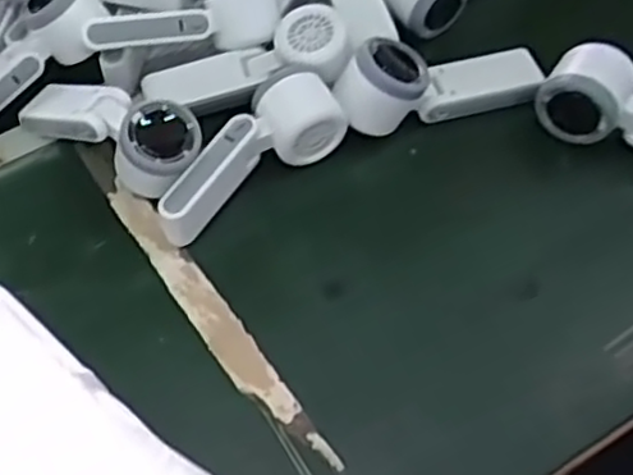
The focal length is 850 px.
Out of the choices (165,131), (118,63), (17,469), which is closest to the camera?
(17,469)

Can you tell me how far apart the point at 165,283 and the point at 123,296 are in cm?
3.1

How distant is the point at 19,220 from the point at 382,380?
31.8cm

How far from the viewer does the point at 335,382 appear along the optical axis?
744 millimetres

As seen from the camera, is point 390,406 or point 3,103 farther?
point 390,406

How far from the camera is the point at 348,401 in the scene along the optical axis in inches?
29.05

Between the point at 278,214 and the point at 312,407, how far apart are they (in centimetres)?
20.2

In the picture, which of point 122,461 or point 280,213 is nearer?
point 122,461

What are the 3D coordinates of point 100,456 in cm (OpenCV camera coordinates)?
(-12.5, 12.7, 48.4)

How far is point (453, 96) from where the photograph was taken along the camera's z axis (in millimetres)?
660

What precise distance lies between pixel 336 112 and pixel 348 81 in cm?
2.6

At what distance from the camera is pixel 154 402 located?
0.555m

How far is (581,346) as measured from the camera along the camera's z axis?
0.580m

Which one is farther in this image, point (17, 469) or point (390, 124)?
point (390, 124)

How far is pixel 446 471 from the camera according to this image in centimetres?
69.5

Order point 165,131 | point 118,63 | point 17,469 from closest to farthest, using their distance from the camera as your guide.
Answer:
point 17,469 < point 165,131 < point 118,63

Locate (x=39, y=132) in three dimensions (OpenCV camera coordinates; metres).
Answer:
(-0.221, -0.084, 0.658)

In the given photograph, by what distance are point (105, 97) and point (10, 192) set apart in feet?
0.333

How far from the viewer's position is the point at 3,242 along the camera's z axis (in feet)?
1.960

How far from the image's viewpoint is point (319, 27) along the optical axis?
2.137 feet

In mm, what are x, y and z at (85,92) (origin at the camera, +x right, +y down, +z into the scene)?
(-175, -110, 630)

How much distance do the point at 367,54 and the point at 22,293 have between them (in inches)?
11.87

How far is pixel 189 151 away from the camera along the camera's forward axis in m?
0.597
